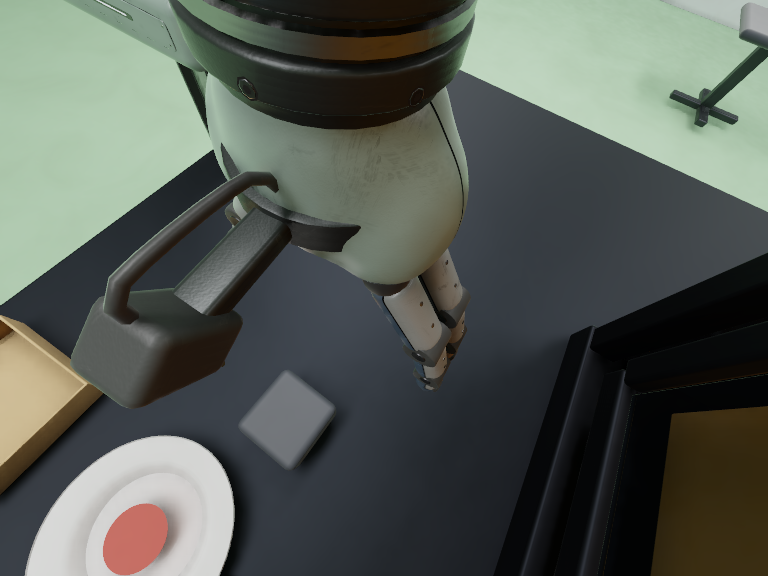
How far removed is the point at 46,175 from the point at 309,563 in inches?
75.17

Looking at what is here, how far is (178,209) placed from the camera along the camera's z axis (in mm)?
497

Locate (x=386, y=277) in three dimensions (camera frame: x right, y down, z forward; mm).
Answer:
(1, -3, 98)

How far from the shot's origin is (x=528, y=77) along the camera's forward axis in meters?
2.133

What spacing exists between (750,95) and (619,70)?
1.053 meters

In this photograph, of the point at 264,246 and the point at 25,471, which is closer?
the point at 264,246

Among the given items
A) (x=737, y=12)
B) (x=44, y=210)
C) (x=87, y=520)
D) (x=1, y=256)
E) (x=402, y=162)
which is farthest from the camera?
(x=737, y=12)

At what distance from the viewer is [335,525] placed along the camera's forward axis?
1.124 ft

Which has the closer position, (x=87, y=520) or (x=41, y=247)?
(x=87, y=520)

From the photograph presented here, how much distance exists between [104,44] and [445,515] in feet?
9.064

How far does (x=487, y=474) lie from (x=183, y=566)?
339 mm

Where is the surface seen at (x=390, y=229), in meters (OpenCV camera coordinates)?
(0.002, -0.015, 0.082)

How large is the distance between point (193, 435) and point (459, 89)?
0.833 metres

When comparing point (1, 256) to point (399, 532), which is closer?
point (399, 532)

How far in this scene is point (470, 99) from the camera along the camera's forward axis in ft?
2.336

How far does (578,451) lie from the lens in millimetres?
357

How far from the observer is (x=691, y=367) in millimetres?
243

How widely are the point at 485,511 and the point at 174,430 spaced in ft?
1.237

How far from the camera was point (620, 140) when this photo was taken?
6.354 feet

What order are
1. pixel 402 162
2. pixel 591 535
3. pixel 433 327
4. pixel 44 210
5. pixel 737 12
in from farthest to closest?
pixel 737 12 > pixel 44 210 > pixel 591 535 > pixel 433 327 > pixel 402 162

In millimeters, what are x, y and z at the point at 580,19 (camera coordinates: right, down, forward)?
(1650, -2255, 2610)

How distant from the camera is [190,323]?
0.209 feet

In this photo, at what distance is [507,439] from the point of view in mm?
401
